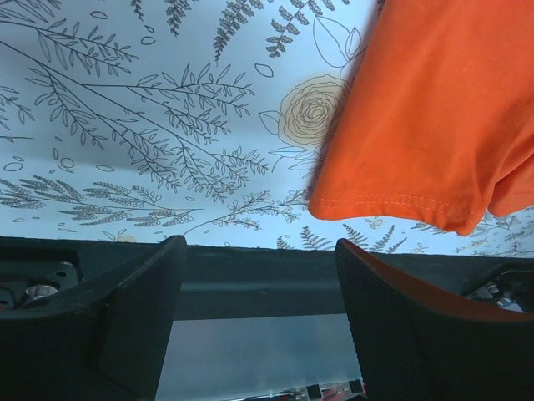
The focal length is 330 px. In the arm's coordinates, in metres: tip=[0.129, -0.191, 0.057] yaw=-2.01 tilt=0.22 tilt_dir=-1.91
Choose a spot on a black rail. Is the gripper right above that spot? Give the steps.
Black rail: at (250, 267)
Where the gripper would land: (240, 174)
Error right in the image ≈ 0.004 m
Error up in the image ≈ -0.104 m
Image right, in the arm's axes = (cos(yaw), sin(yaw)) = (cos(-2.01), sin(-2.01)) = (-0.425, -0.905)
Image up, in the arm's axes = (-sin(yaw), cos(yaw)) = (0.905, -0.425)
Move = error right · image right + error up · image up = 0.004 · (-0.425, -0.905) + (-0.104) · (0.905, -0.425) = (-0.096, 0.041) m
Target = tip + move = (0.129, -0.191) + (-0.096, 0.041) = (0.033, -0.150) m
Length of the move = √((-0.096)² + 0.041²) = 0.104 m
Lined up (within 0.02 m)? 0.104 ≥ 0.02, so no
